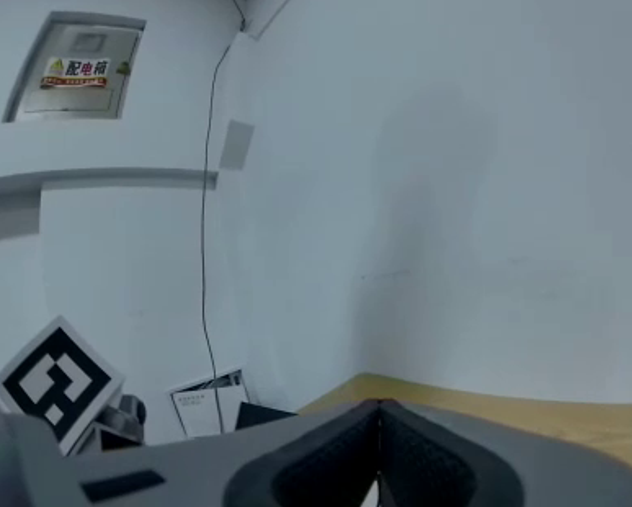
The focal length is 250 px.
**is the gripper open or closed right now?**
the gripper looks closed, with its fingertips meeting.

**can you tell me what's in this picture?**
a gripper in front of pale walls, with a wooden-looking surface on the right, a thin cable hanging down the wall, a black and white marker at the lower left and an electrical box panel up high.

**What's the camera depth reading for the spot at (418,476)? Measure in millimeters.**
61

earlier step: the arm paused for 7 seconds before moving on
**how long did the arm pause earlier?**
7 seconds

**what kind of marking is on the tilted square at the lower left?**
a black and white fiducial-style pattern

